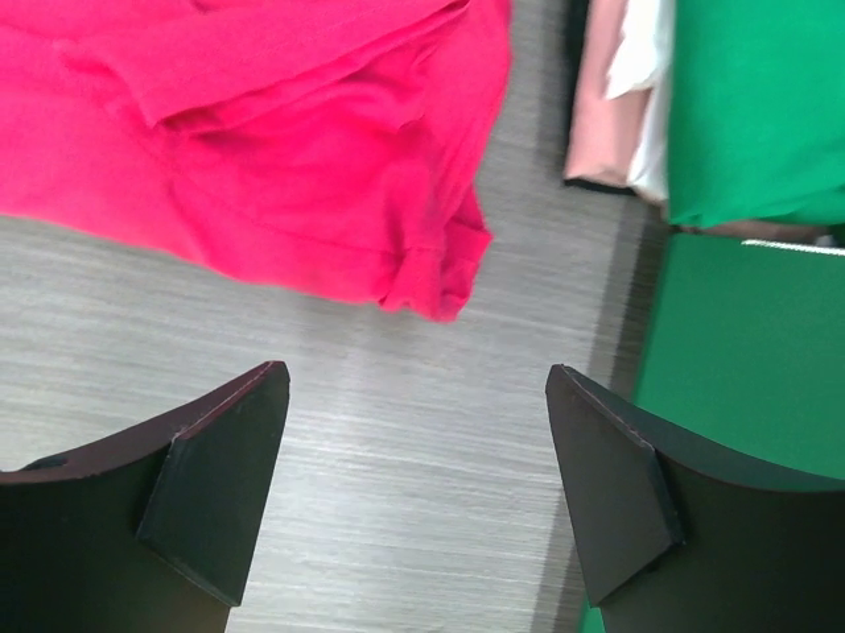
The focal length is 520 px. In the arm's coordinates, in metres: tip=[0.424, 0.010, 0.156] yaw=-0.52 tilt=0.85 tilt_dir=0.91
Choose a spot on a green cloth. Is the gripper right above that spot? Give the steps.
Green cloth: pixel (758, 82)
Where the gripper would land: (381, 340)
Gap right in the image ≈ 0.134 m
Gap up in the image ≈ 0.106 m
Image right, in the arm's axes = (cos(yaw), sin(yaw)) = (cos(-0.52), sin(-0.52)) = (0.868, -0.497)
Image up, in the arm's axes = (-sin(yaw), cos(yaw)) = (0.497, 0.868)
Move = gap right × image right + gap up × image up = 0.134 × (0.868, -0.497) + 0.106 × (0.497, 0.868) = (0.169, 0.025) m
Target = tip + move = (0.424, 0.010) + (0.169, 0.025) = (0.593, 0.035) m
Length of the move = √(0.169² + 0.025²) = 0.171 m
Lined up (within 0.02 m)? 0.171 ≥ 0.02, so no
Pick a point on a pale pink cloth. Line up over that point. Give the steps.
Pale pink cloth: pixel (605, 124)
Where the gripper would land: (381, 340)
Gap right in the image ≈ 0.102 m
Gap up in the image ≈ 0.107 m
Image right, in the arm's axes = (cos(yaw), sin(yaw)) = (cos(-0.52), sin(-0.52)) = (0.868, -0.497)
Image up, in the arm's axes = (-sin(yaw), cos(yaw)) = (0.497, 0.868)
Move = gap right × image right + gap up × image up = 0.102 × (0.868, -0.497) + 0.107 × (0.497, 0.868) = (0.142, 0.042) m
Target = tip + move = (0.424, 0.010) + (0.142, 0.042) = (0.566, 0.052) m
Length of the move = √(0.142² + 0.042²) = 0.148 m
Lined up before moving (within 0.02 m)? 0.148 ≥ 0.02, so no
